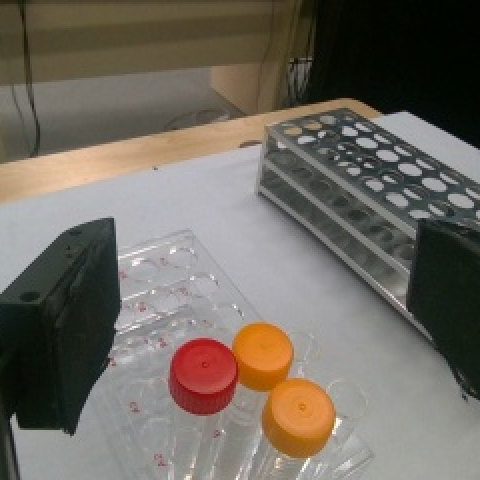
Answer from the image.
If objects are stored in an array ordered by image column, with index 0 at the left, which gets index 0: the orange cap near (299, 417) or the red screw cap near (203, 365)?
the red screw cap
Does nudging the orange cap near (299, 417) on its left side, as the camera sees it, move it farther or closer, relative to the red screw cap near (203, 365)?
farther
